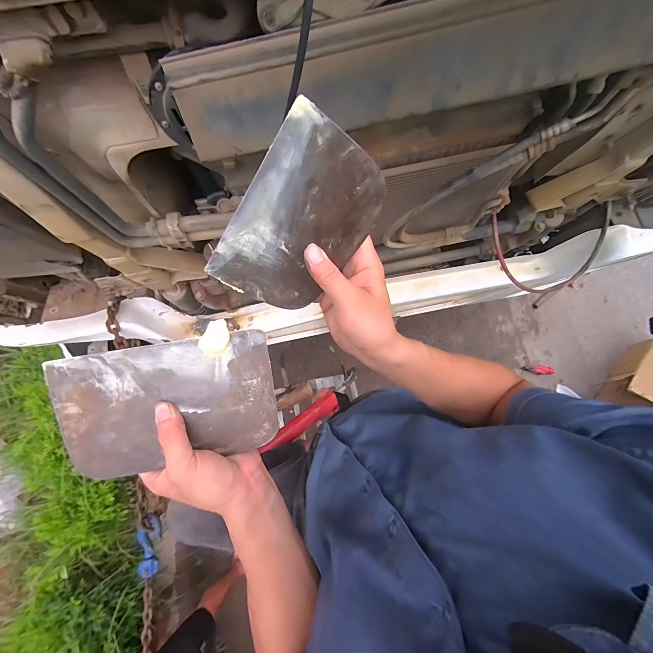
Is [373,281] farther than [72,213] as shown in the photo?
No

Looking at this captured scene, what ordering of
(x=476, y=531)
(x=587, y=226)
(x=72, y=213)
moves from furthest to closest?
1. (x=587, y=226)
2. (x=72, y=213)
3. (x=476, y=531)

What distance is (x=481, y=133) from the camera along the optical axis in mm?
614

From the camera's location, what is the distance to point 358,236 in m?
0.27

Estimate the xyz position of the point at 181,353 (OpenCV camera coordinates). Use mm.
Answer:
(-131, 24, 278)

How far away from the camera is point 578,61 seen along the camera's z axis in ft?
1.11

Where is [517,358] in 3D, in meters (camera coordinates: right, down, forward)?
(1.348, 0.228, 2.158)

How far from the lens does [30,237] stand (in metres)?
0.56

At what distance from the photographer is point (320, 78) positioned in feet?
1.08

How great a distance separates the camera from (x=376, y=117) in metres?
0.36

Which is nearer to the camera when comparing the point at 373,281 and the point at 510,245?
the point at 373,281

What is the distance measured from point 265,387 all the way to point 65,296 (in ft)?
3.57

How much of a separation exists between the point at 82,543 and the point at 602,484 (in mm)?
2143

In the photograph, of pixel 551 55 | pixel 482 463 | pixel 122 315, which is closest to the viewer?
pixel 482 463

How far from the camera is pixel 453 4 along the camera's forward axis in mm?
296

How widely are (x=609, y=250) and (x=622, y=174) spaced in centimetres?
42.1

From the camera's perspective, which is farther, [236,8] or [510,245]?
[510,245]

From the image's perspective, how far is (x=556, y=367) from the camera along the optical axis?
87.54 inches

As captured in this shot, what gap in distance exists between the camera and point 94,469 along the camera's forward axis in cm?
28.3

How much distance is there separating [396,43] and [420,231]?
616 millimetres

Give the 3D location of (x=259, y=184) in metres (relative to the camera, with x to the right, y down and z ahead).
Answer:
(-0.053, -0.113, 0.243)

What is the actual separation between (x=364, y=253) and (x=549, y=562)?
0.24m

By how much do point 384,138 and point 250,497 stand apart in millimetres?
622
